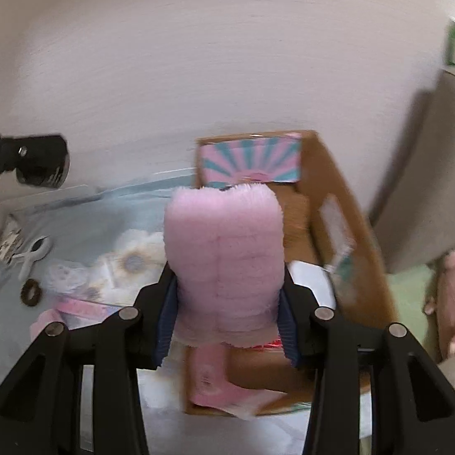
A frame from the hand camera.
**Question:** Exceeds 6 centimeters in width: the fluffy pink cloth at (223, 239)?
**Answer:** No

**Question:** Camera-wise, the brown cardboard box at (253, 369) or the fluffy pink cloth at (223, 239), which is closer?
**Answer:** fluffy pink cloth

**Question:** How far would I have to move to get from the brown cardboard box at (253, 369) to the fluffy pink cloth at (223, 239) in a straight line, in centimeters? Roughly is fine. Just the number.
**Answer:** 21

